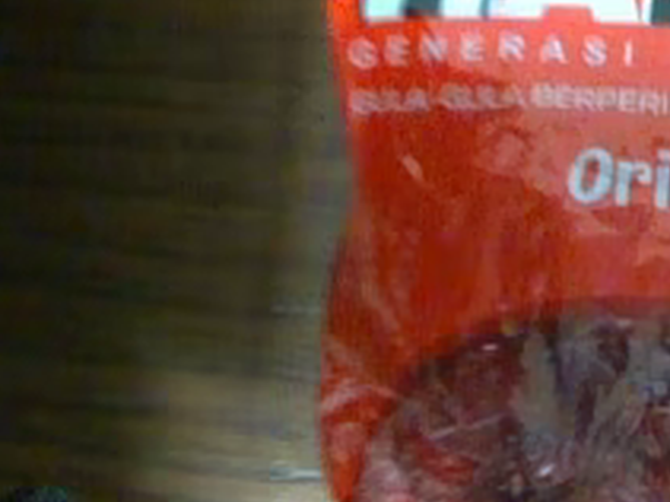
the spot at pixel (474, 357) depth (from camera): 11 cm
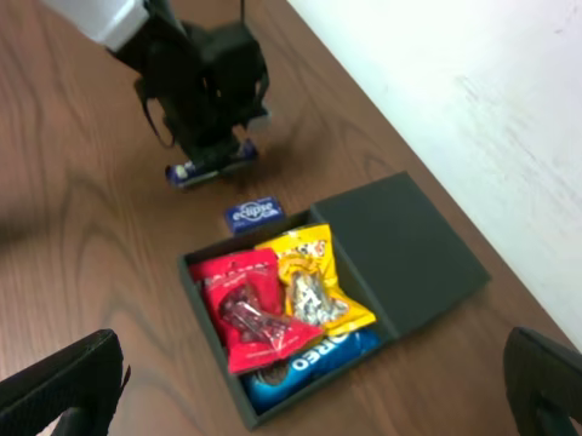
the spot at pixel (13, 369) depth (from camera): 43 cm
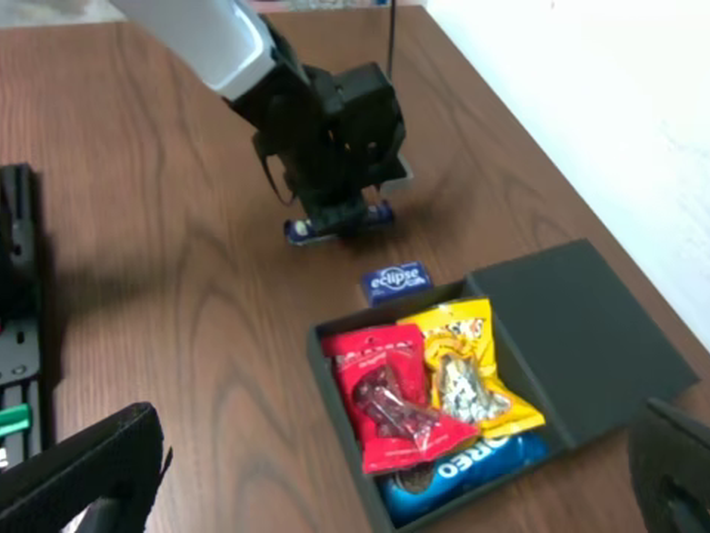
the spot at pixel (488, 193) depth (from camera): 71 cm
